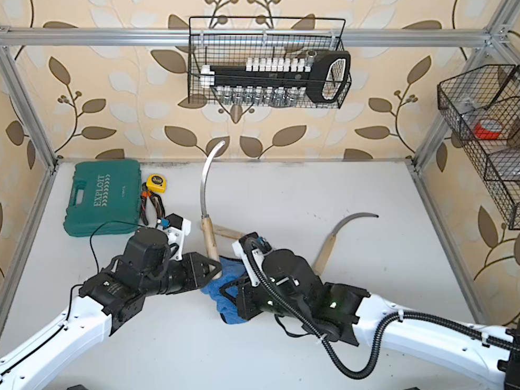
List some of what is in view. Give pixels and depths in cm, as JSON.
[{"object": "red item in basket", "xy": [480, 132], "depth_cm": 82.8}, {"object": "yellow tape measure", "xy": [156, 182], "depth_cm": 114.6}]
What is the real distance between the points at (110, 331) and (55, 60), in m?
0.750
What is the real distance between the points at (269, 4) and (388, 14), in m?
0.282
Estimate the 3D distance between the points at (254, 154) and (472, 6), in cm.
66.0
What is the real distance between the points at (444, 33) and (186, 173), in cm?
77.1
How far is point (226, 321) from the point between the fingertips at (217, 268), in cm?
11.7
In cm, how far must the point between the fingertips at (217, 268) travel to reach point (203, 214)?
11.8
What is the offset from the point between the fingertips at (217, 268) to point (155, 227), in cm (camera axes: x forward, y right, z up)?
-13.2, -10.7, 9.3
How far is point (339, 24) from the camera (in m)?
0.896
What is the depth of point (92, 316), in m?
0.539
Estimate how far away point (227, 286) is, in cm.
75.5
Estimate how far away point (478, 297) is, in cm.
98.6
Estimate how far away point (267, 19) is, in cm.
91.8
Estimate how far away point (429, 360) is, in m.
0.504
